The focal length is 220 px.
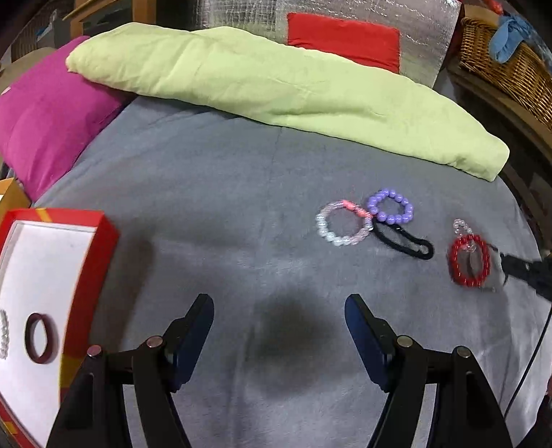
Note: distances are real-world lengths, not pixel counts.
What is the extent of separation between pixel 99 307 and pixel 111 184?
0.147 meters

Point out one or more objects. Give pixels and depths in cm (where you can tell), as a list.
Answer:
- red-rimmed box [93,266]: 12.3 cm
- black tie [404,241]

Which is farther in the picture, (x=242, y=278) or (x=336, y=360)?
(x=242, y=278)

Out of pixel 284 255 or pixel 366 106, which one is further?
pixel 366 106

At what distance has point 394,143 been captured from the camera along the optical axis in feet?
0.962

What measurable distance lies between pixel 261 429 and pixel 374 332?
0.095 metres

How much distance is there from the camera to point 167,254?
16.1cm

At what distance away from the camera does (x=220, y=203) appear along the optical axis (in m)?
0.199

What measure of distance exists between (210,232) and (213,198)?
0.130 feet

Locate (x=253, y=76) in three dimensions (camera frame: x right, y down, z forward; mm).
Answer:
(-30, -195, 245)

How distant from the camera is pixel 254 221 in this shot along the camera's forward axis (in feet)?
0.624

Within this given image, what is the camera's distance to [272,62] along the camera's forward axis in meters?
0.248

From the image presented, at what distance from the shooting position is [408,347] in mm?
63

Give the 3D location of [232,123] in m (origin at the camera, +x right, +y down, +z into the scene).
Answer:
(-0.063, -0.147, 0.294)

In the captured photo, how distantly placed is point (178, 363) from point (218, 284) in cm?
9.1

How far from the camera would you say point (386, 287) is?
159 mm

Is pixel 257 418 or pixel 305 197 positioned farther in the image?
pixel 305 197

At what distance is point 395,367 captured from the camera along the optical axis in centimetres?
5.9
